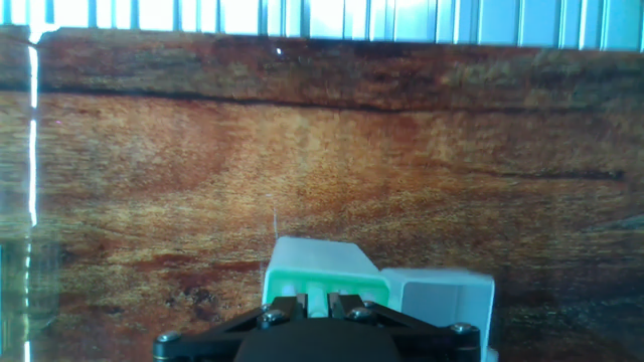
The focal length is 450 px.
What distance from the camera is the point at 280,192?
0.44m

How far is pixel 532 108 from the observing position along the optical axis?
43.8cm

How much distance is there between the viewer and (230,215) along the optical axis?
442 mm

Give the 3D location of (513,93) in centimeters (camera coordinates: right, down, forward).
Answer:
(18.0, -8.0, 43.7)

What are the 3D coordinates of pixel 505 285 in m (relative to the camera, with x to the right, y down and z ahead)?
(0.178, 0.107, 0.449)

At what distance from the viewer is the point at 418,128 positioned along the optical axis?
0.44 m

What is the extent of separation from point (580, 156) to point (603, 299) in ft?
0.47

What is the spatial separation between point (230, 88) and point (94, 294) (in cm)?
24.1

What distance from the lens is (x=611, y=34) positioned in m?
0.44

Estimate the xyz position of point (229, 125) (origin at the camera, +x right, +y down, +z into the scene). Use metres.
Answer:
(-0.091, -0.050, 0.436)

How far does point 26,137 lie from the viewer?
434mm

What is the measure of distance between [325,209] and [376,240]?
5.9 centimetres

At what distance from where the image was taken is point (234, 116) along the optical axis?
435 millimetres

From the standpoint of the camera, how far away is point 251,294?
44.8cm

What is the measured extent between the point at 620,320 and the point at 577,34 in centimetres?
28.5

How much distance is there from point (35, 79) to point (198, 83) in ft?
0.50

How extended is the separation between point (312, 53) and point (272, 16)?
5.2 centimetres

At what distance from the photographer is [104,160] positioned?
1.433ft
